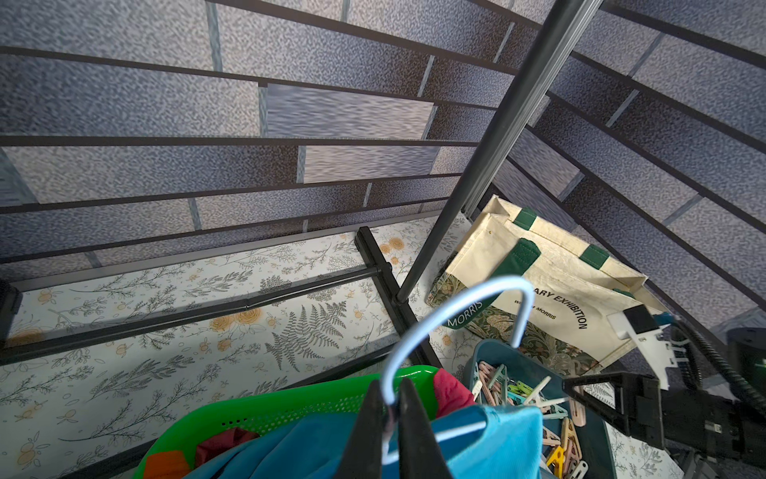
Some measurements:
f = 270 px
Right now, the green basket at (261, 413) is 11.6 in from the gripper tips.
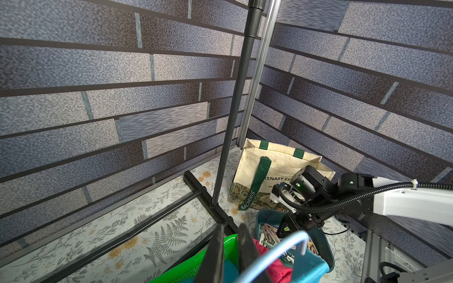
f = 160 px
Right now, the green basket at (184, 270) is 15.0 in from the gripper tips.
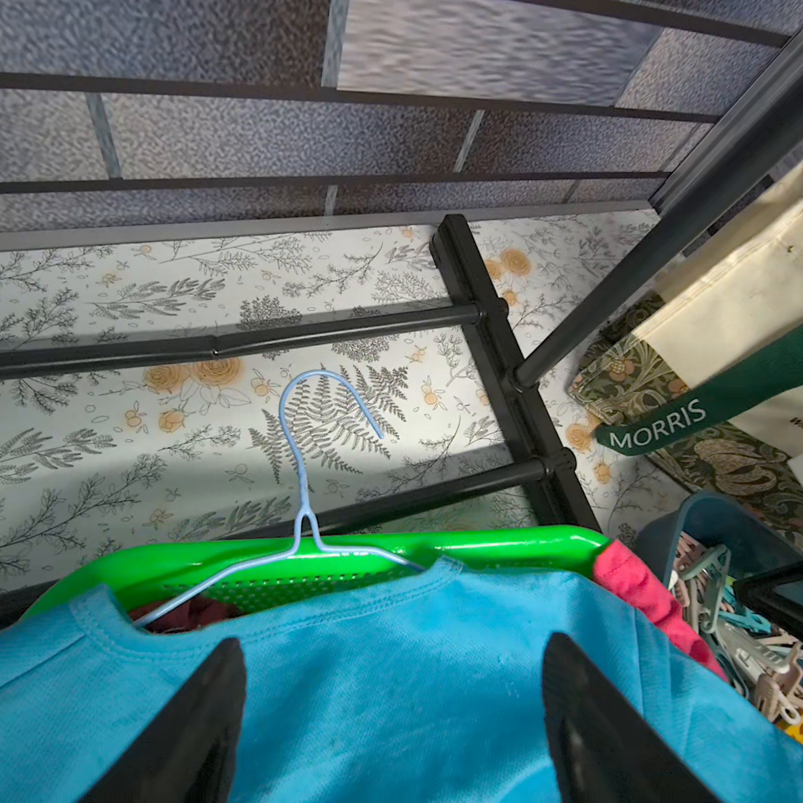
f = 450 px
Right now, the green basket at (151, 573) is 7.1 in from the gripper tips.
